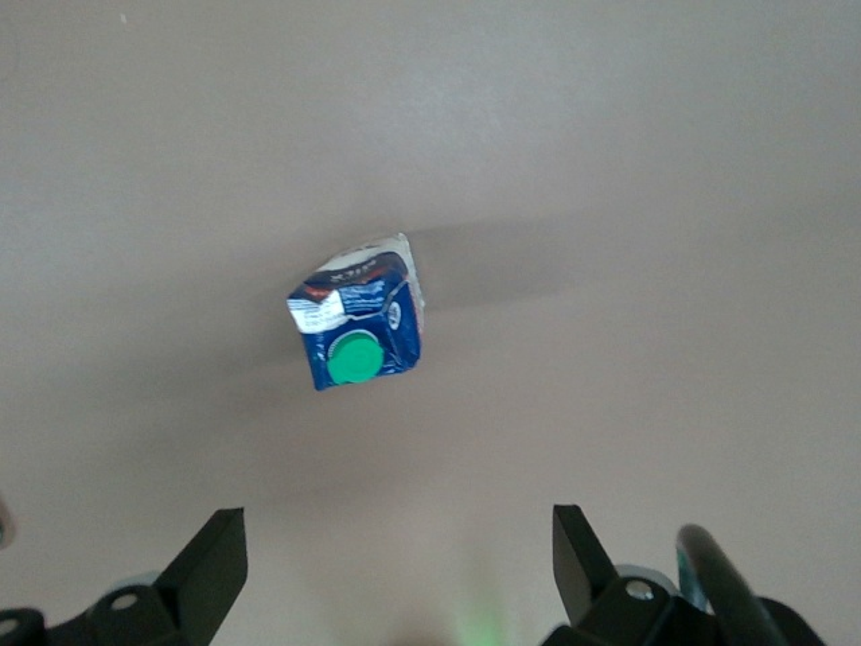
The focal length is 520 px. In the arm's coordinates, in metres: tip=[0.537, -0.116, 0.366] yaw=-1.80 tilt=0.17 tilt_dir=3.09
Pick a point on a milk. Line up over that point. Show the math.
Milk: pixel (359, 333)
Where the gripper would land: (405, 334)
Gap right in the image ≈ -0.028 m
Gap up in the image ≈ 0.009 m
Image right, in the arm's axes = (cos(yaw), sin(yaw)) = (cos(-1.80), sin(-1.80)) = (-0.227, -0.974)
Image up, in the arm's axes = (-sin(yaw), cos(yaw)) = (0.974, -0.227)
Move = gap right × image right + gap up × image up = -0.028 × (-0.227, -0.974) + 0.009 × (0.974, -0.227) = (0.015, 0.025) m
New position = tip + move = (0.537, -0.116) + (0.015, 0.025) = (0.552, -0.091) m
Length of the move = √(0.015² + 0.025²) = 0.029 m
Already lined up (within 0.02 m)? 0.029 ≥ 0.02, so no
